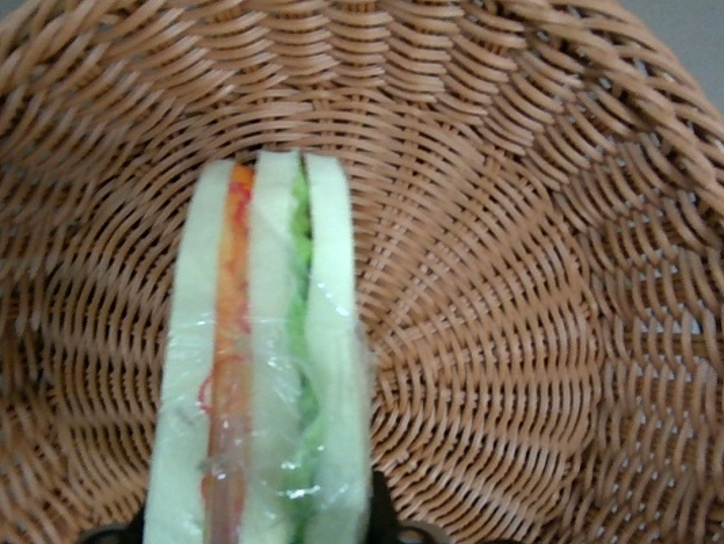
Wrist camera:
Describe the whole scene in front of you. A wrapped sandwich with pale bread and layers of orange-red and green filling is at the left of centre, reaching down to the bottom edge of the view. Behind it is the inside of a round, brown woven basket, with dark parts of what looks like my gripper at the bottom. A bit of plain grey surface shows beyond the rim in the upper corners.
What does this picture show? It shows a sandwich in clear plastic wrap, seen from above against the inside of a brown wicker basket.
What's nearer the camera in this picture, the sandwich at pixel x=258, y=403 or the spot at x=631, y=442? The sandwich at pixel x=258, y=403.
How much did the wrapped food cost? Can't tell from the photo.
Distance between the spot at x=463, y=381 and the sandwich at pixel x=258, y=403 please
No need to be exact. 101 mm.
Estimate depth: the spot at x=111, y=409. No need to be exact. 196 mm.
